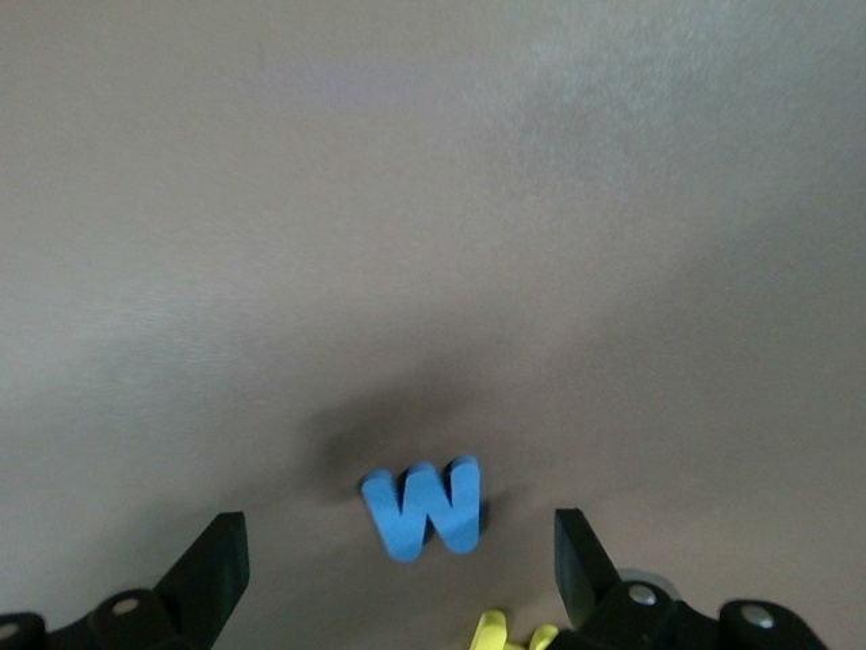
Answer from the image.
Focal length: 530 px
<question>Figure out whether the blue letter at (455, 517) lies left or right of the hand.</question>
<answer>I'm going with right.</answer>
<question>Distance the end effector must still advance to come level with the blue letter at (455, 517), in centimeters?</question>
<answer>1.3 cm ahead.</answer>
